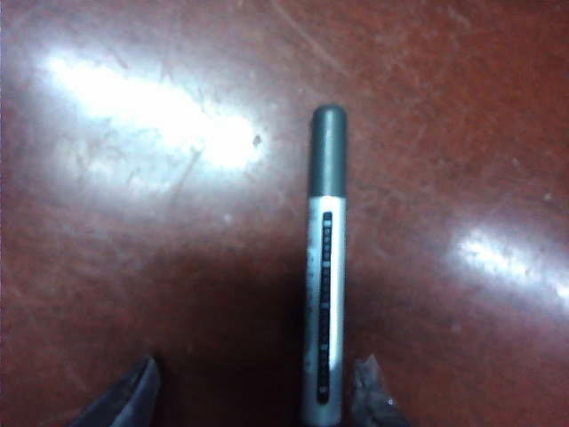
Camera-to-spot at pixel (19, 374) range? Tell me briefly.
Around 99 mm.
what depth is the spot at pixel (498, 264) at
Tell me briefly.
Close to 115 mm.
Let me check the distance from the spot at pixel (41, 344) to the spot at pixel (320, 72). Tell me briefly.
Around 99 mm.
